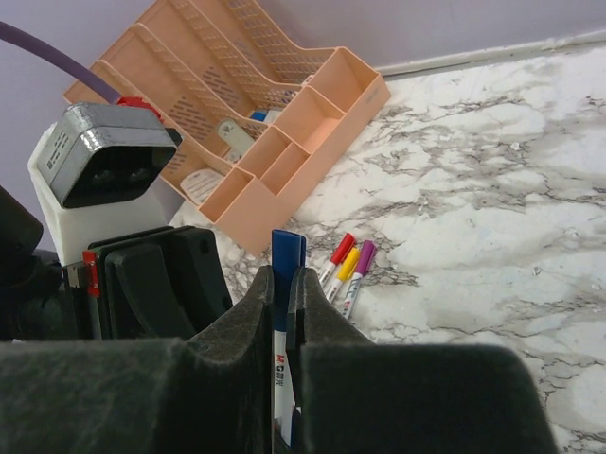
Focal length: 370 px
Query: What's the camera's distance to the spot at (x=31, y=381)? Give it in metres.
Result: 0.032
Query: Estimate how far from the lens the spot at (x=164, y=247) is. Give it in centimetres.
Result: 18.7
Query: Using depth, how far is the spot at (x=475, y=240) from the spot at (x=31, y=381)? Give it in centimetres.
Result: 38.1
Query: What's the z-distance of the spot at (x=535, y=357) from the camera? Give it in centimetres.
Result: 28.2
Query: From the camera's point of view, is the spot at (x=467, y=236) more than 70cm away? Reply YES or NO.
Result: NO
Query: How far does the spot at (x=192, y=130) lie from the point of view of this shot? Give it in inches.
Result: 28.5
